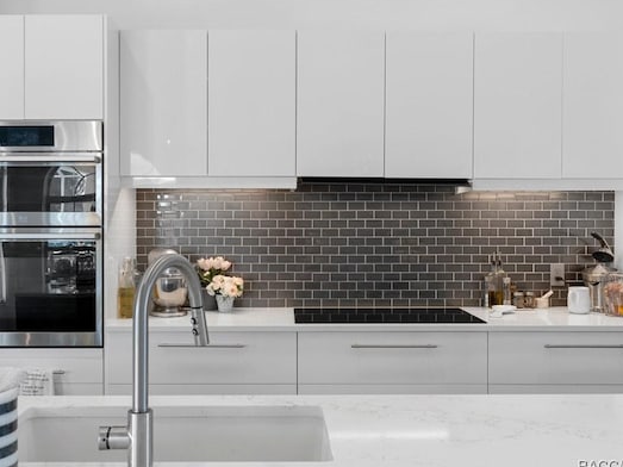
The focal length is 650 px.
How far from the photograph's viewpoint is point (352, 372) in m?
2.96

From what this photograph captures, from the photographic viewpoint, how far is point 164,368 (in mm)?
2933

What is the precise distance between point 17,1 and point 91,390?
2120 mm

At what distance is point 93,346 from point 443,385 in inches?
62.5

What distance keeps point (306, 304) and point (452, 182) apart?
1.00 metres

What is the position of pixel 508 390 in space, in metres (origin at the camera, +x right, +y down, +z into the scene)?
(0.89, 0.71, 3.01)

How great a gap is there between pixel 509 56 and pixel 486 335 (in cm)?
135

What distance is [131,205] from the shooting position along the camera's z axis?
3406 mm

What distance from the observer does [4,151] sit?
9.44 feet

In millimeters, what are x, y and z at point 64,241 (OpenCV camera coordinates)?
(-1099, 35, 2874)

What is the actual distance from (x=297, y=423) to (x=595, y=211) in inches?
105

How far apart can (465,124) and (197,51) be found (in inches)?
52.9

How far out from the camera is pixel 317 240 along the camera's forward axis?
355 centimetres

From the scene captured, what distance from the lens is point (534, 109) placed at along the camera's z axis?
322 centimetres

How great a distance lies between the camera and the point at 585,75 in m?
3.24

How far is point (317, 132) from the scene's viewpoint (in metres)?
3.17

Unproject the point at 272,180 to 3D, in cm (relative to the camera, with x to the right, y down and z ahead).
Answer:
(-19, -26, 318)

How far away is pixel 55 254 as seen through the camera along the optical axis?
9.44 feet

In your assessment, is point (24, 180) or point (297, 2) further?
point (297, 2)

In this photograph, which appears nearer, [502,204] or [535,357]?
[535,357]
